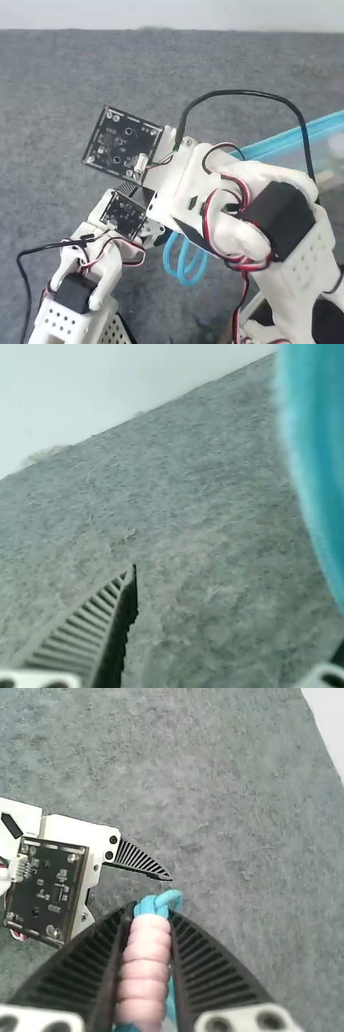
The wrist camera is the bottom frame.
Tell me if pixel [93, 769] is beyond 70 centimeters from the camera. no
What's the depth to pixel [182, 1009]? Answer in cm. Tell me briefly. The z-distance from the camera to pixel [182, 1009] is 8.2 centimeters.
Please tell me the depth of pixel [233, 727] as seen from the camera. Answer in cm. Tell me briefly. The estimated depth of pixel [233, 727] from the camera is 46.0 centimeters.
What's the z-distance of pixel [76, 882] from the camera? Answer in cm. Tell me briefly. Pixel [76, 882] lies at roughly 12.9 centimeters from the camera.
Find the distance between pixel [100, 769] and the camera. Answer in cm. Tell me briefly. The estimated depth of pixel [100, 769] from the camera is 37.0 centimeters.
which of pixel [37, 951] and pixel [336, 749] does the camera see from farther away
Tell me briefly. Looking at pixel [37, 951] and pixel [336, 749], the one further back is pixel [336, 749].
how far is pixel [182, 1009] from pixel [233, 727] in real life
Answer in cm. Tell me briefly. Straight-line distance, pixel [233, 727] to pixel [182, 1009]: 44.9 centimeters.
